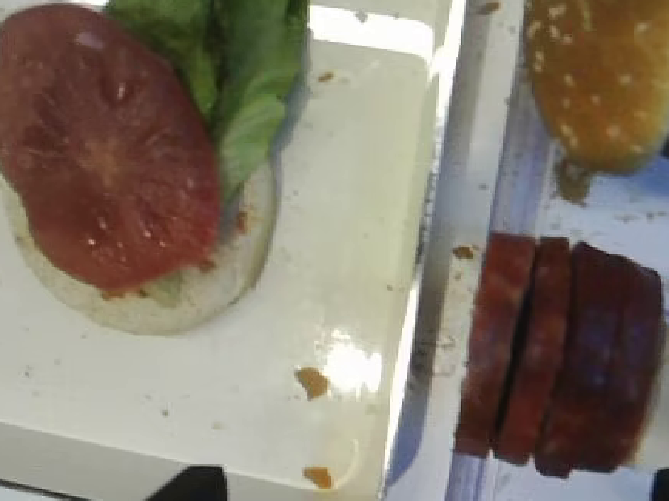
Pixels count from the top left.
Input: Measure the width of the tomato slice at <102, 147> from the image. Reply in plain English.
Output: The tomato slice at <102, 147> has a width of 62 mm.
Input: Work out how far the tomato slice at <102, 147> is from the camera's viewpoint. Reply in plain English.
Output: As far as I can tell, the tomato slice at <102, 147> is 215 mm from the camera.
